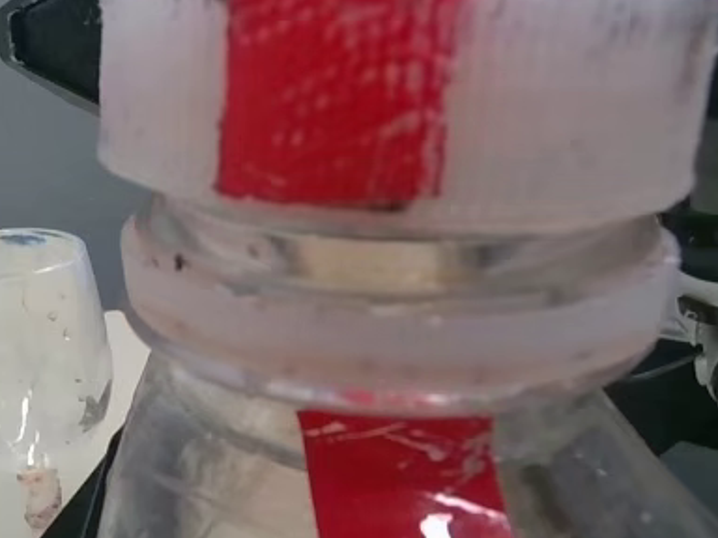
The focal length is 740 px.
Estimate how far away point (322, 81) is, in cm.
5.7
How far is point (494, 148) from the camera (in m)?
0.057
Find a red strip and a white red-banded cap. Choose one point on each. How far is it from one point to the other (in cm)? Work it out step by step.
Red strip: at (343, 21), depth ≈ 5.5 cm
White red-banded cap: at (447, 79), depth ≈ 5.6 cm
Gap across the image ≈ 0.9 cm
Depth gap = 5.6 - 5.5 = 0.1 cm
Total distance = √(gap across the image² + depth gap²) = √(0.9² + 0.1²) = 0.9 cm
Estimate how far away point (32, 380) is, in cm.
26.5
